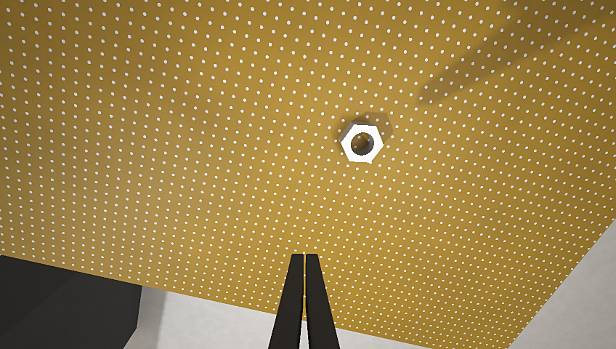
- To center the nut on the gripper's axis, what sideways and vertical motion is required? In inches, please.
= 2.3 right, then 0.9 up
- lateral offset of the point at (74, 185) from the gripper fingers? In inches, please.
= 8.7 left
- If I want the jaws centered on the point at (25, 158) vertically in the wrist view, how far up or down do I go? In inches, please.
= 0.5 up
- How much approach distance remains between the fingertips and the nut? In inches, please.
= 4.8
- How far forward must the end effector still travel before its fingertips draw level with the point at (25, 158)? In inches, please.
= 5.1
